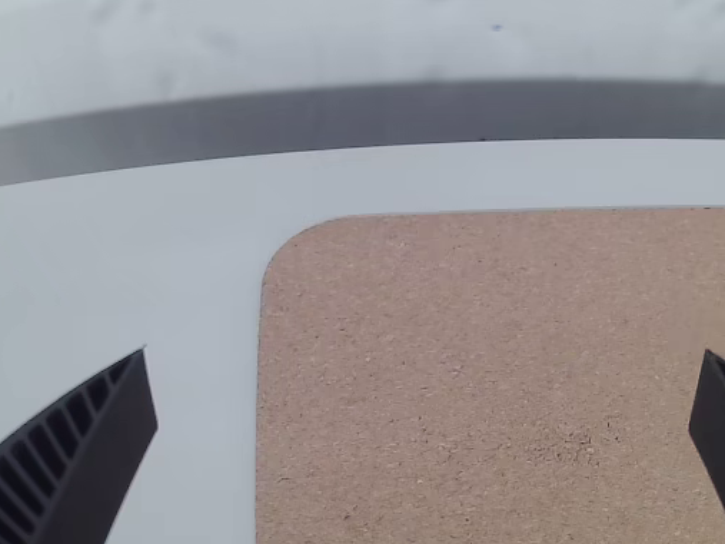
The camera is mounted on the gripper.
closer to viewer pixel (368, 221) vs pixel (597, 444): pixel (597, 444)
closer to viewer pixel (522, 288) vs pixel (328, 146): pixel (522, 288)
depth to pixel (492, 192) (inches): 14.8
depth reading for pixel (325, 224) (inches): 14.6
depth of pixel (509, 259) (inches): 14.0
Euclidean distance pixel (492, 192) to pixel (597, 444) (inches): 5.3
